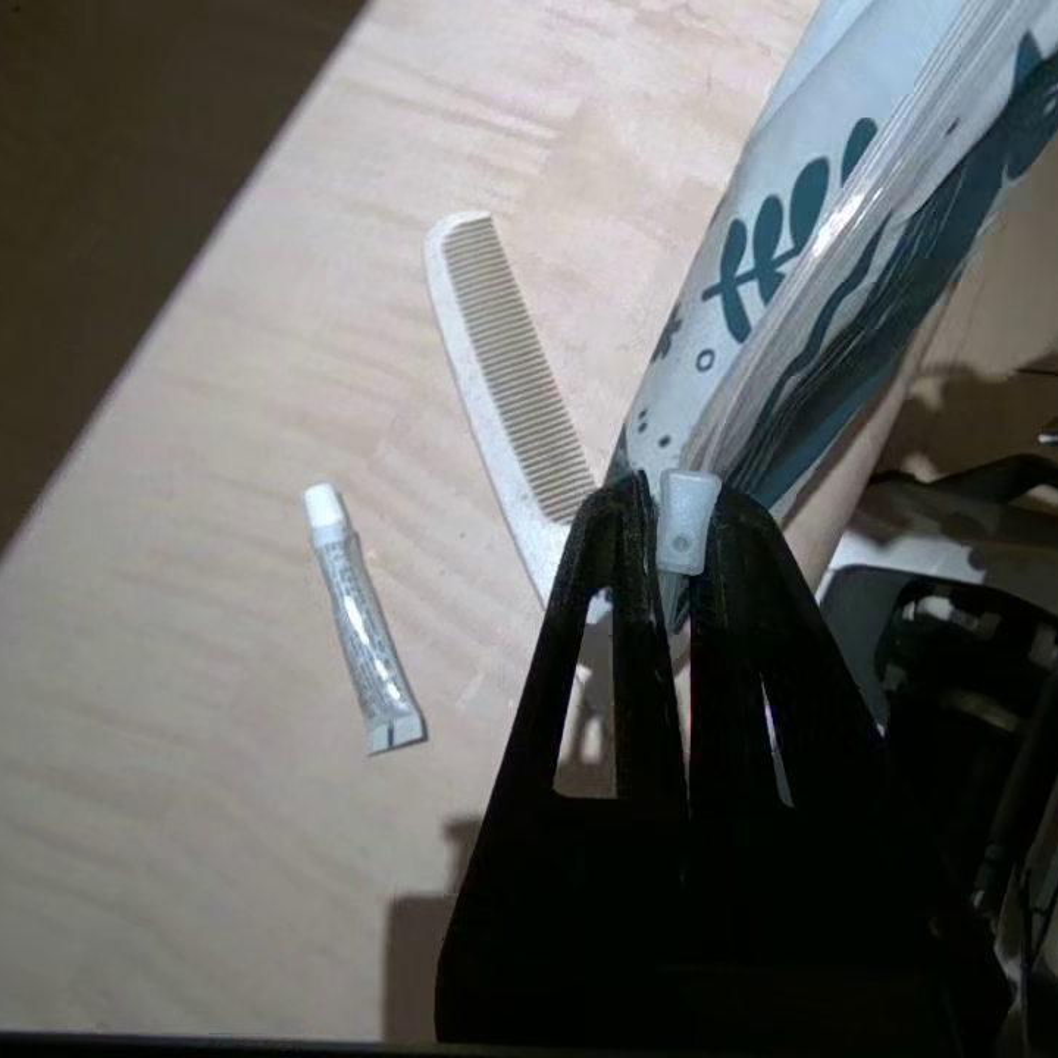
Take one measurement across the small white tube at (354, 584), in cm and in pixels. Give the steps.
Real size ≈ 7.3 cm
Endpoints: (328, 484), (398, 747)
Size in the image = sqrt((398 - 328)^2 + (747 - 484)^2) = 272 px
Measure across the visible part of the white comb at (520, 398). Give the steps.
Real size ≈ 2.7 cm
Endpoints: (469, 420), (556, 384)
Size in the image = sqrt((556 - 469)^2 + (420 - 384)^2) = 94 px
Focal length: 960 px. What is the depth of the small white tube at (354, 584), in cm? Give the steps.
Distance = focal length * real size / size in the image = 960 * 7.3 / 272 = 25.8 cm
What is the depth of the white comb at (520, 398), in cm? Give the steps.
Distance = focal length * real size / size in the image = 960 * 2.7 / 94 = 27.6 cm
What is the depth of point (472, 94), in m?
0.296
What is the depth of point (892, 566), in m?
0.775
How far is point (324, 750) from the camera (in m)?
0.253
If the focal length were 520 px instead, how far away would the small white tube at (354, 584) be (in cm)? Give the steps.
Distance = focal length * real size / size in the image = 520 * 7.3 / 272 = 14.0 cm
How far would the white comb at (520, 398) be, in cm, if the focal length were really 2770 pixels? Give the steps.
Distance = focal length * real size / size in the image = 2770 * 2.7 / 94 = 79.6 cm
